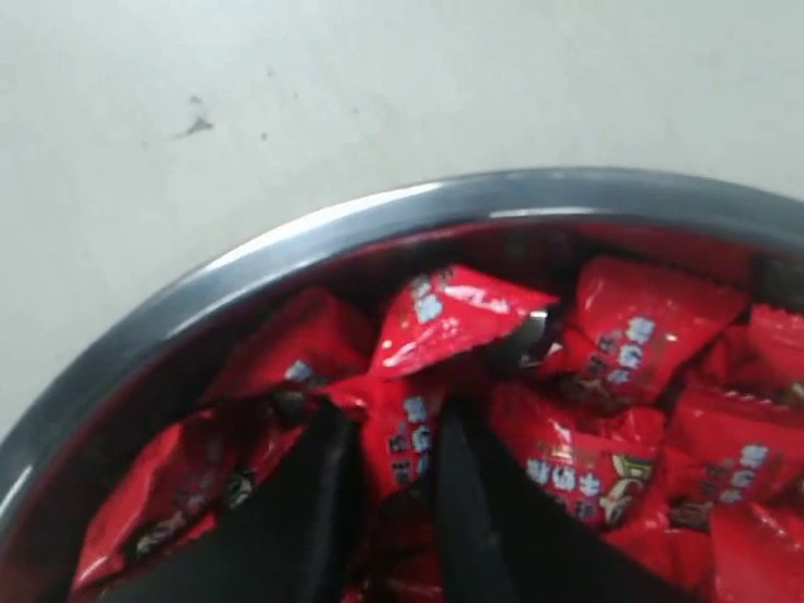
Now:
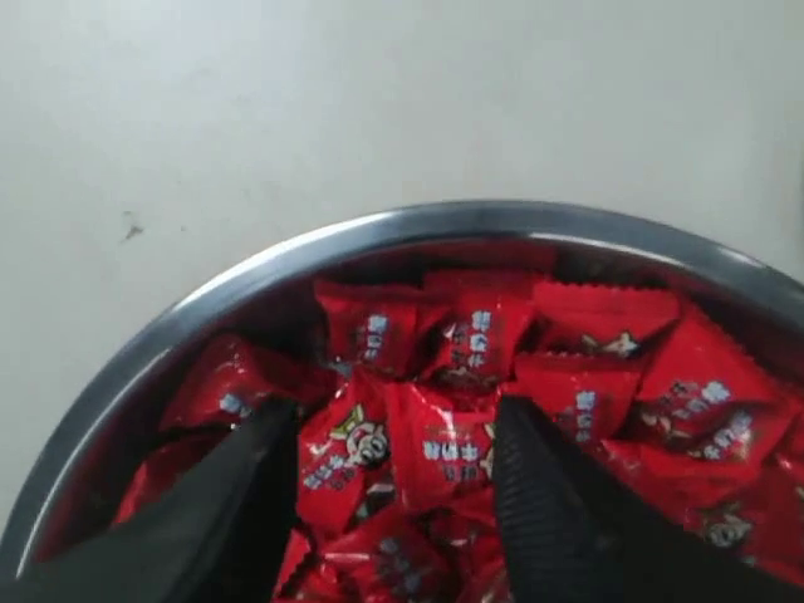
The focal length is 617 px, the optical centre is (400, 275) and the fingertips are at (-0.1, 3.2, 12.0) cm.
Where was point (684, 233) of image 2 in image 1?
out of view
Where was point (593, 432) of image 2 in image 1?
[748, 493]
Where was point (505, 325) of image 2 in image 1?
[670, 343]
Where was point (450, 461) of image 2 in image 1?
[562, 490]
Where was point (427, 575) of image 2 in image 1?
out of view
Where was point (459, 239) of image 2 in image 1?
[649, 226]
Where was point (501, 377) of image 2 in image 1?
[640, 402]
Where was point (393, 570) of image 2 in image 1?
out of view
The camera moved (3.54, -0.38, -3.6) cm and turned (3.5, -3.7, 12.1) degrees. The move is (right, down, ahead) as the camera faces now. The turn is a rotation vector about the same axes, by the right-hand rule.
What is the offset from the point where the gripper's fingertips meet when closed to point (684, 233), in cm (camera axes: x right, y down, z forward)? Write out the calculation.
Match in image 1: out of view, so can't triangulate
Depth ≈ 12.5 cm
Right of the camera = (x − centre x) × depth / focal length = (684 − 400) × 12.5 / 617 = 5.8 cm
Down from the camera = (y − centre y) × depth / focal length = (233 − 275) × 12.5 / 617 = -0.9 cm
Offset = (right, down, depth) − fingertips = (5.8, -0.9, 12.5) − (-0.1, 3.2, 12.0) = (5.9, -4.1, 0.5) cm
Would closing now pinch that exact spot? no
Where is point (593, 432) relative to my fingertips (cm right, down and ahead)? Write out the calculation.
Match in image 1: (748, 493)
Lens distortion: small
Corrected for the turn = (748, 493) rotated by (-3.5, 3.7, -12.1) degrees = (856, 458)
Disparity in x = 856 − 593 = 263 px
Pixels from centre = 856 − 400 = 456 px
Depth = (focal length × move right − pixels from centre × move ahead) / disparity = (617 × 3.54 − 456 × (-3.6)) / 263 = (2184.18 − (-1641.6)) / 263 = 3825.78 / 263 = 14.5 cm
Right of the camera = (x − centre x) × depth / focal length = (593 − 400) × 14.5 / 617 = 4.5 cm
Down from the camera = (y − centre y) × depth / focal length = (432 − 275) × 14.5 / 617 = 3.7 cm
Offset = (right, down, depth) − fingertips = (4.5, 3.7, 14.5) − (-0.1, 3.2, 12.0) = (4.6, 0.5, 2.5) cm
Would closing now pinch that exact spot? no
